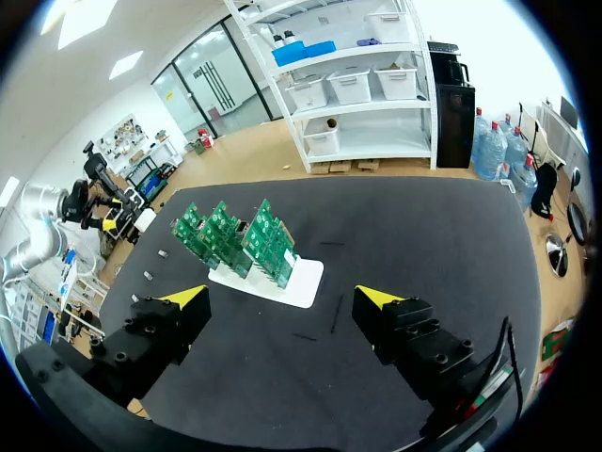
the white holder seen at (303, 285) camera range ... 29 centimeters
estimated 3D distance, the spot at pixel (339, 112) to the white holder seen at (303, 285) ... 132 centimeters
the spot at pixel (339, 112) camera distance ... 123 centimeters
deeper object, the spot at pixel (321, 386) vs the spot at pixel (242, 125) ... the spot at pixel (242, 125)
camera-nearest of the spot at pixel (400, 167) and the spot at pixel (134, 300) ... the spot at pixel (134, 300)
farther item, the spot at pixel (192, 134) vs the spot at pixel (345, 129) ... the spot at pixel (192, 134)
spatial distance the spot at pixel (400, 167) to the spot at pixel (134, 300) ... 183 centimeters
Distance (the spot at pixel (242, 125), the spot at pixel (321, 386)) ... 420 centimeters
